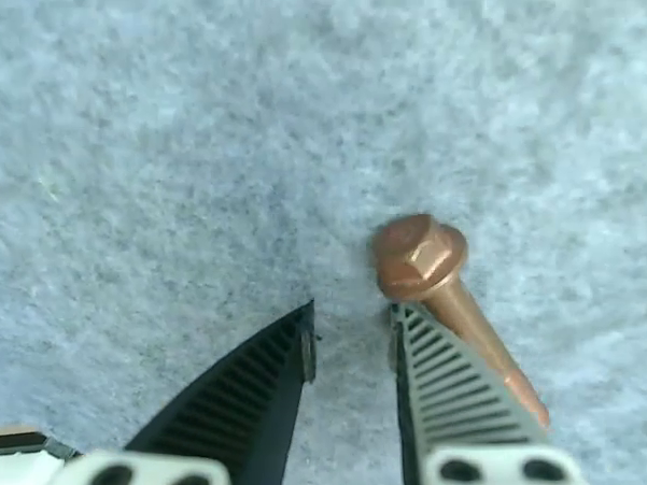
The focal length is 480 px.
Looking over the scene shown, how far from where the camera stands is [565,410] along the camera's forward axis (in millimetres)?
134

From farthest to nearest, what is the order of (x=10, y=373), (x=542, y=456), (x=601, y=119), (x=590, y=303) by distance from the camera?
(x=10, y=373) > (x=590, y=303) > (x=601, y=119) > (x=542, y=456)

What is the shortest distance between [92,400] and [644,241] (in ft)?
0.573

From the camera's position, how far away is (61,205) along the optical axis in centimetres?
12.8

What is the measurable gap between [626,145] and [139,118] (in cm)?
10.2

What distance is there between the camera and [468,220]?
0.109m

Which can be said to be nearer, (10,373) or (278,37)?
(278,37)

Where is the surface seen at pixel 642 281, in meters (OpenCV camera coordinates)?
(0.072, 0.009, 0.109)

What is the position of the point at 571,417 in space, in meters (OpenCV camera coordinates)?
(0.070, 0.049, 0.136)

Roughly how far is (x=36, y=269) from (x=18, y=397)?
6.8 cm

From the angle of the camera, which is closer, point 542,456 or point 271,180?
point 542,456

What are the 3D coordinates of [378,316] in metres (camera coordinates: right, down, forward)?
(0.015, 0.020, 0.129)

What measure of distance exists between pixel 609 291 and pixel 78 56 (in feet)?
0.425

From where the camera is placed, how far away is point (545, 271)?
0.112 metres

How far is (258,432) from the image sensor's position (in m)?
0.090

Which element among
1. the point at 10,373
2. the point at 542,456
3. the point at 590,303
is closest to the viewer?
the point at 542,456

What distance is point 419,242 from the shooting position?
0.106 meters

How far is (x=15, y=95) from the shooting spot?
0.113 metres

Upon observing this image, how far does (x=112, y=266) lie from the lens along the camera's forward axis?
0.446 feet

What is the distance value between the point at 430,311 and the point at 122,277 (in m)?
0.085

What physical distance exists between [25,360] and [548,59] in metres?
0.178

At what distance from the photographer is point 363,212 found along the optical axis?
0.113 metres

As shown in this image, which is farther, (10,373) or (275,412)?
(10,373)
